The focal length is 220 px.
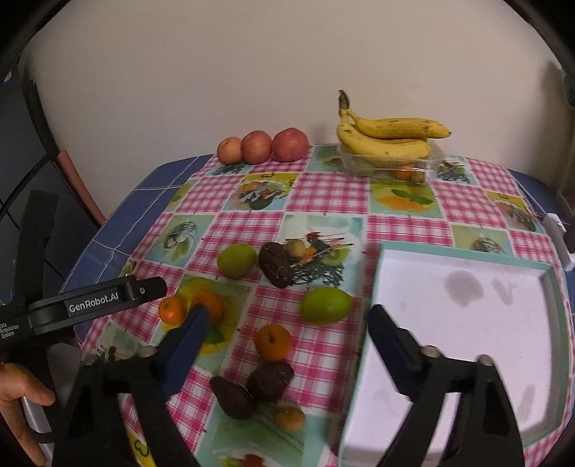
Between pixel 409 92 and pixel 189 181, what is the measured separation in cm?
55.1

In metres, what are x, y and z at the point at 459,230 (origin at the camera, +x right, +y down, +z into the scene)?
(0.243, -0.023, 0.240)

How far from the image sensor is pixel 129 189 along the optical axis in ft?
2.826

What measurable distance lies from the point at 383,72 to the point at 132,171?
38.91 inches

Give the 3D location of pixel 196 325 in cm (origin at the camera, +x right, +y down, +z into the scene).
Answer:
(-4.0, 3.6, 8.9)

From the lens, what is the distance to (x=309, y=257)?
279 mm

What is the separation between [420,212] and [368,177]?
113 millimetres

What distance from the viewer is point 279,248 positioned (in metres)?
0.260

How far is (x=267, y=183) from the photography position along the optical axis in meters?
0.405

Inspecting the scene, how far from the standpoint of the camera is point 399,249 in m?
0.231

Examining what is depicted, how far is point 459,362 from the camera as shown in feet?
0.189

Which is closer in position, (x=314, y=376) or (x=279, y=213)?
(x=314, y=376)

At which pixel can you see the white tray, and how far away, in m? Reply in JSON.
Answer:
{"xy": [377, 280], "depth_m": 0.208}

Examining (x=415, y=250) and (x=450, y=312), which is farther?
(x=415, y=250)

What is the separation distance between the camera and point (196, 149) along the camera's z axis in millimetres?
604

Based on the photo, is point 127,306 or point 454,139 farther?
point 454,139

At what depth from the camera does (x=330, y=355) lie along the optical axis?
195 millimetres

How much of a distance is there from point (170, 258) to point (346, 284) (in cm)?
27.9
